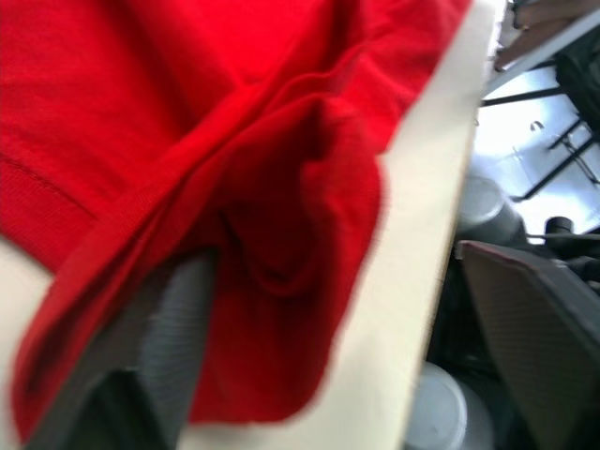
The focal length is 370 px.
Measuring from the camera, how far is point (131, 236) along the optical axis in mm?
80

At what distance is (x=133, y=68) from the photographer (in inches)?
4.28

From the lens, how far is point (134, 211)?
0.083 metres

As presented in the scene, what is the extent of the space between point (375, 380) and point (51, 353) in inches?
3.90

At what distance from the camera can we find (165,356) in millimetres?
63

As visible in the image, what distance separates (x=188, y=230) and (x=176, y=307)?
2.4cm

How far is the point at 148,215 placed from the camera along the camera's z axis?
8.1 centimetres

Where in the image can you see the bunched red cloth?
(280, 188)

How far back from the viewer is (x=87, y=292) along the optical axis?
2.99 inches

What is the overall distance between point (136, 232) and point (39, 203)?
28 millimetres

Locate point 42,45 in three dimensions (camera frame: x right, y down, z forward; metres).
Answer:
(-0.071, -0.049, 0.100)

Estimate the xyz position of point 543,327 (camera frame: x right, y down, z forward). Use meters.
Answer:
(0.044, 0.019, 0.065)

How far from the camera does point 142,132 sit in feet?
0.345

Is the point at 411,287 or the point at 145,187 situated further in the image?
the point at 411,287

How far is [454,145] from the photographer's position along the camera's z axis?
19.7 cm

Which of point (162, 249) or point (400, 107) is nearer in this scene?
point (162, 249)

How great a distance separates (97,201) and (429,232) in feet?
0.441

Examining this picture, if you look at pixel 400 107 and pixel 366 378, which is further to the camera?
pixel 400 107
